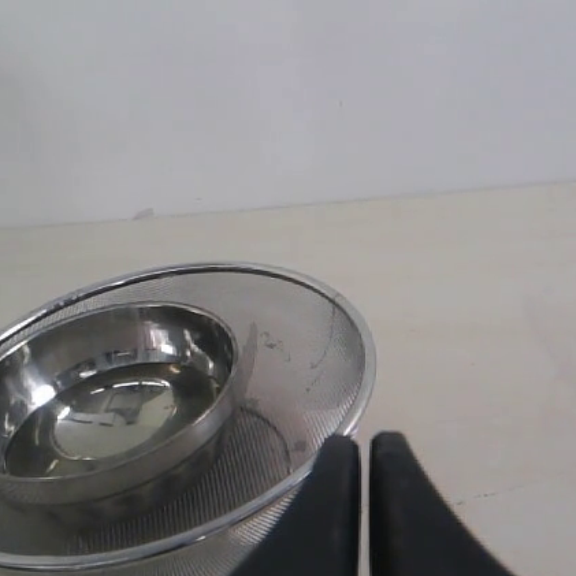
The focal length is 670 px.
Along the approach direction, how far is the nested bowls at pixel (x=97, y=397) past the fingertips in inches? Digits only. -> 9.5
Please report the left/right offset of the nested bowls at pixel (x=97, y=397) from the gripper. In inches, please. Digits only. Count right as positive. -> -5.9
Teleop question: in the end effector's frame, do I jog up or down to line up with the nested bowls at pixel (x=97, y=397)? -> down
